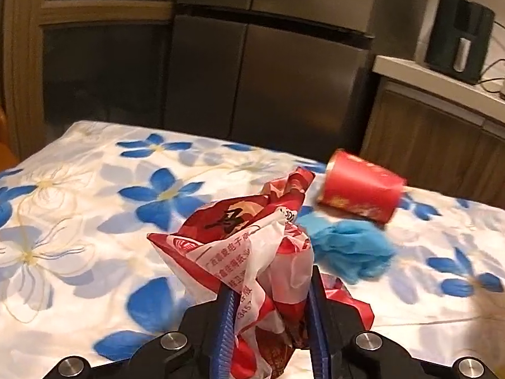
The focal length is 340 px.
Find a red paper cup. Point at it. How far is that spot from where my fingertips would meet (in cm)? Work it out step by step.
Where the fingertips would meet: pixel (270, 283), depth ≈ 13.1 cm
Red paper cup: pixel (360, 188), depth ≈ 34.2 cm
Forward = object depth - fingertip depth = 34.2 - 13.1 = 21.1 cm
Right of the fingertips ≈ 9.2 cm
Down from the fingertips ≈ -4.2 cm
Total distance = sqrt(forward^2 + right^2 + down^2) = sqrt(21.1^2 + 9.2^2 + (-4.2)^2) = 23.4 cm
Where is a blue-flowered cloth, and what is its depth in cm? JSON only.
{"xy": [41, 268], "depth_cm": 20.5}
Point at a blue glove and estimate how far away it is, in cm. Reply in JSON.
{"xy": [354, 248], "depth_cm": 26.6}
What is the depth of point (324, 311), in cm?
9.0
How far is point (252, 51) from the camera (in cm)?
92.7
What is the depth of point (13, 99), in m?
0.746
